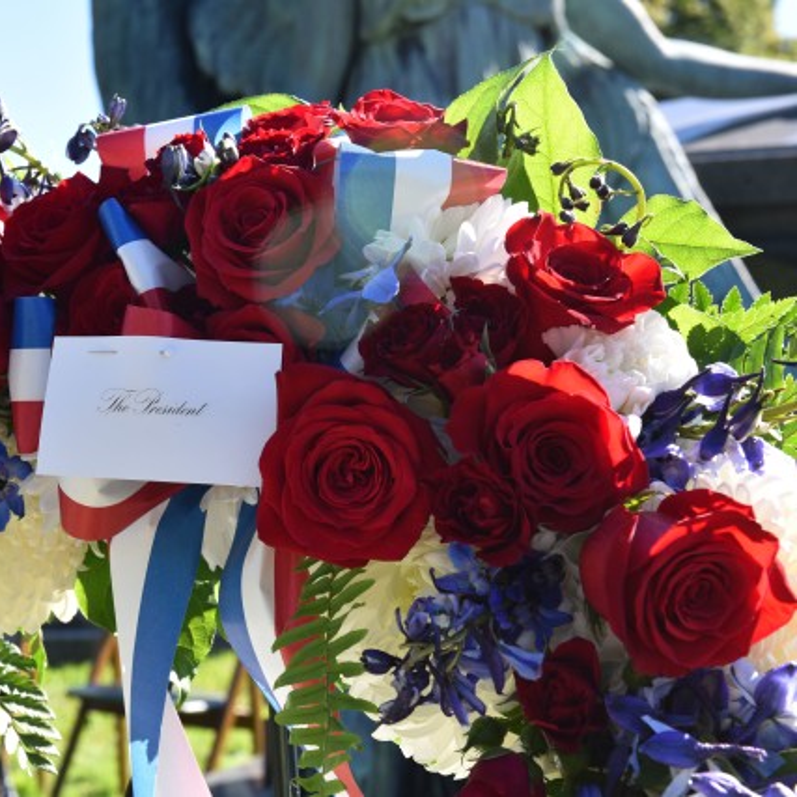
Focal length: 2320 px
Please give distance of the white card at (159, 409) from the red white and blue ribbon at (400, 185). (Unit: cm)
12.7 centimeters
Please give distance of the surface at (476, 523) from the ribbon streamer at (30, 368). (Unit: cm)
20.1 centimeters
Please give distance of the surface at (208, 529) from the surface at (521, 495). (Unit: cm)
15.6 centimeters
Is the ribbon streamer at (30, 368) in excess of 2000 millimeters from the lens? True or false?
False.
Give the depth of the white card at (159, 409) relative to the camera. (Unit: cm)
Approximately 88.3 centimeters.
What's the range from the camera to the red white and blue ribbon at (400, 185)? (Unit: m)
It's roughly 0.893 meters from the lens.
